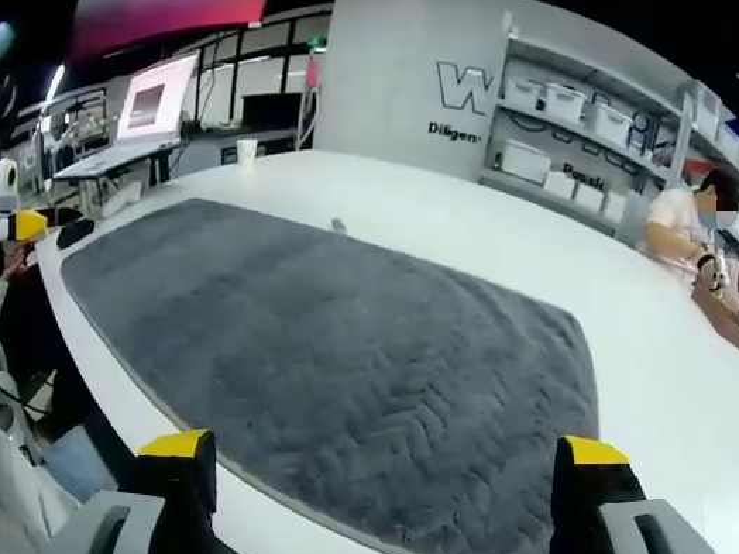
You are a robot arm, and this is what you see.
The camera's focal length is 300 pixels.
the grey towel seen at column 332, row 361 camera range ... 9.4 in.
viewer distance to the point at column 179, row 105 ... 22.6 in.
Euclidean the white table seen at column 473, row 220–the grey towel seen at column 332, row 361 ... 21.4 in.
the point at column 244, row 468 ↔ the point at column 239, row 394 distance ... 2.4 in.
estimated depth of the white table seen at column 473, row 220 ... 26.0 in.
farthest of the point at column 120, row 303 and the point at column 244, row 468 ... The point at column 120, row 303.
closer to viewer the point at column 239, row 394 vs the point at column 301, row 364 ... The point at column 239, row 394.
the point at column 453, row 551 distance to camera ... 4.3 in.
